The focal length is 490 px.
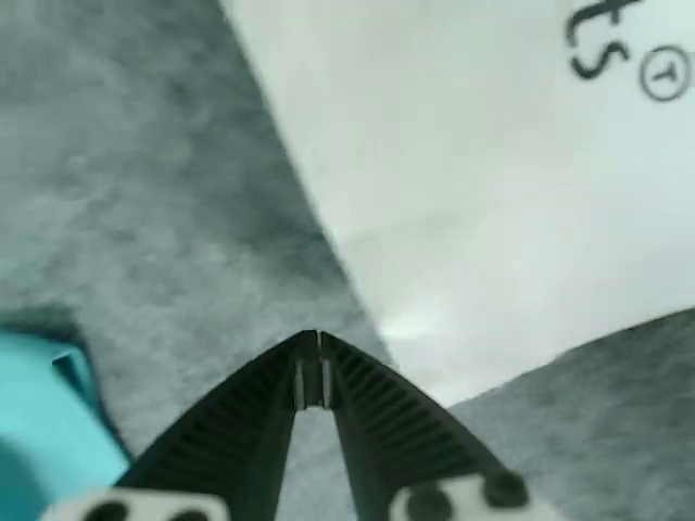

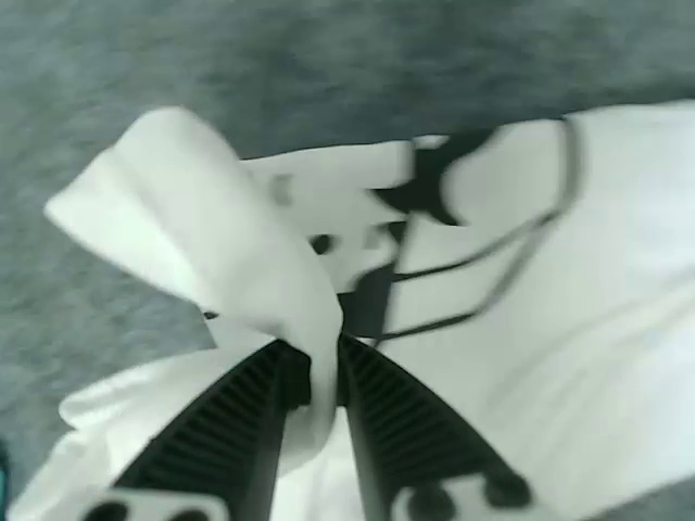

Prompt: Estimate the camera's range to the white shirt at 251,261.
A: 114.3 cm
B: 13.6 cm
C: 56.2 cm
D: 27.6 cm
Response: B: 13.6 cm

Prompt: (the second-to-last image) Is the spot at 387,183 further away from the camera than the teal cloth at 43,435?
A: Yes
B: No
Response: B: No

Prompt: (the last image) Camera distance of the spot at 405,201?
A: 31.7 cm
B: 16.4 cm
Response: B: 16.4 cm

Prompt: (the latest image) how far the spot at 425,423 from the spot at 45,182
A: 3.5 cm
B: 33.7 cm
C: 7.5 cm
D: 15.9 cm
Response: D: 15.9 cm

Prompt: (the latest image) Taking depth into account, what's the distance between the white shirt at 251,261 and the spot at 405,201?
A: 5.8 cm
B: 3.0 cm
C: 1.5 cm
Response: A: 5.8 cm

